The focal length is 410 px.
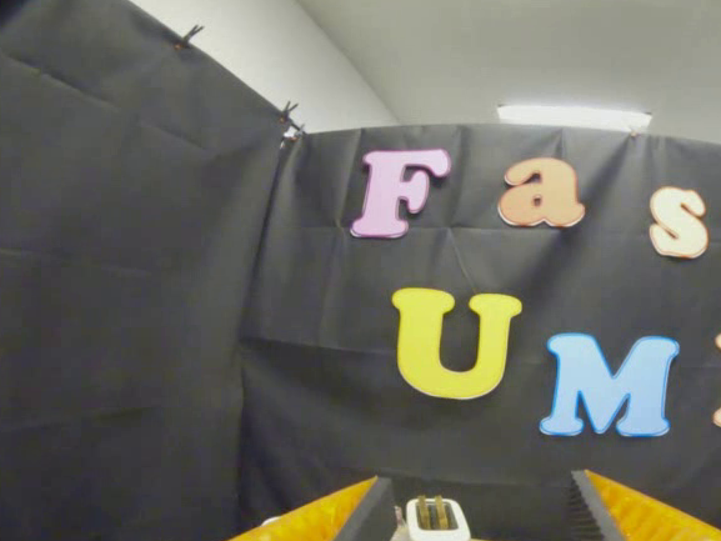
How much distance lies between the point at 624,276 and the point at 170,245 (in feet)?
3.998

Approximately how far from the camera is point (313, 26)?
2703mm

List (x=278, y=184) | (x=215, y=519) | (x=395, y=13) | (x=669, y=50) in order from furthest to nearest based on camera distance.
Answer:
(x=395, y=13)
(x=669, y=50)
(x=278, y=184)
(x=215, y=519)

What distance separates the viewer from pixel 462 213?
1.083 meters

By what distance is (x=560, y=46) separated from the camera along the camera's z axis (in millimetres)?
2261

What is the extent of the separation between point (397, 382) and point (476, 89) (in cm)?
311.7

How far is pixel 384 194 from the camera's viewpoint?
1.223 metres

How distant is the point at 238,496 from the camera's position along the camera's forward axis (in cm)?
109.0

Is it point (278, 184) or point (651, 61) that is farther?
point (651, 61)

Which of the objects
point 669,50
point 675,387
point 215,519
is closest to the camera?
point 675,387

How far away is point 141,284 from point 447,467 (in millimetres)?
956

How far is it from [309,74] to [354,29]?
1.917 feet

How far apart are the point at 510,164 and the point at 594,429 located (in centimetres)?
86.1

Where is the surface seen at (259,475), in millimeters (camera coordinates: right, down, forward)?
(-370, 703, 1092)

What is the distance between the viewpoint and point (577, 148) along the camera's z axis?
988mm

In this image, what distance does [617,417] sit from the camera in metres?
0.735

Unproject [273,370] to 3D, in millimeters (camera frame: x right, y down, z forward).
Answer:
(-278, 329, 1160)

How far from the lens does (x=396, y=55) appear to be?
293.4cm

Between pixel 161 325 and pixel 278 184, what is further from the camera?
pixel 278 184

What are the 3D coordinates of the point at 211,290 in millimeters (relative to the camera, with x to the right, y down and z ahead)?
(-471, 59, 1191)

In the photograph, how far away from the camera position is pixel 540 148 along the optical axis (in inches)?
41.10

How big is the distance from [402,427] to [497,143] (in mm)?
971
